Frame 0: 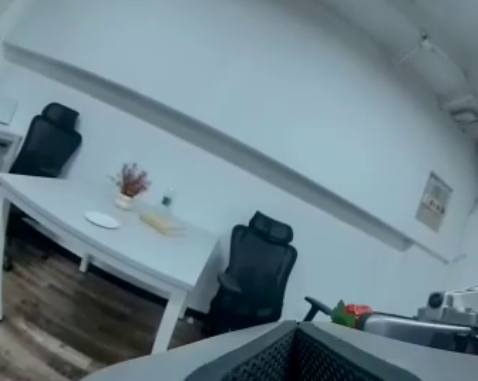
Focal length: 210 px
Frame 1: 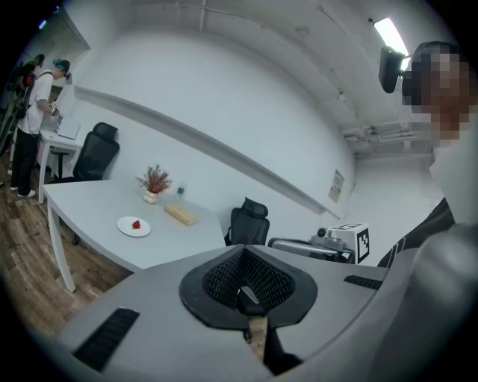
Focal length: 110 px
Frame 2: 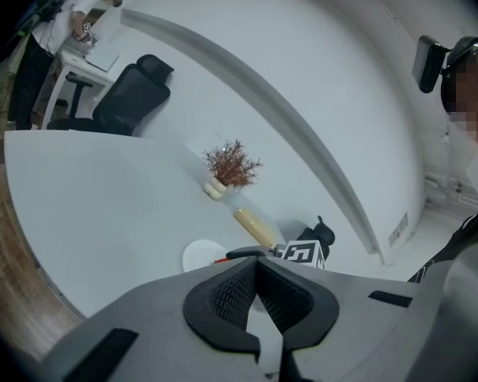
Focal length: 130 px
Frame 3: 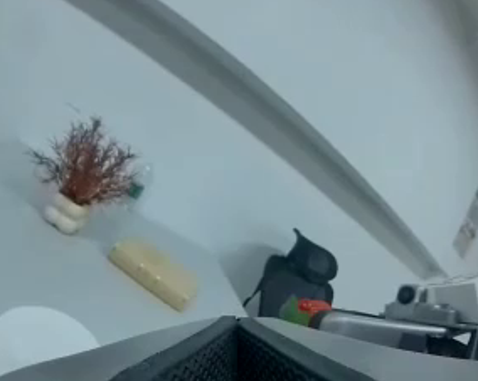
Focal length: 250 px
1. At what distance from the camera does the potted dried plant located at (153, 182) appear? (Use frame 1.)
about 66 cm
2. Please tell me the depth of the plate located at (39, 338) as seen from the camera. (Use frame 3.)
about 24 cm
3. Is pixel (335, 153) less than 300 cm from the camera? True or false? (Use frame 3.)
true
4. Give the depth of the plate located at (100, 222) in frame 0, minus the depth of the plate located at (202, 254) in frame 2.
60 cm
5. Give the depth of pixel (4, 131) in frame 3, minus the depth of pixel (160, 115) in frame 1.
-14 cm
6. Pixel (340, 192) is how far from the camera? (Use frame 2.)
about 104 cm
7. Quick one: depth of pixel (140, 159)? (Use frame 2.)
about 37 cm
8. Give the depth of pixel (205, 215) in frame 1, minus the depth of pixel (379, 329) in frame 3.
89 cm
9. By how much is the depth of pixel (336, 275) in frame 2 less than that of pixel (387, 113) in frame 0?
158 cm
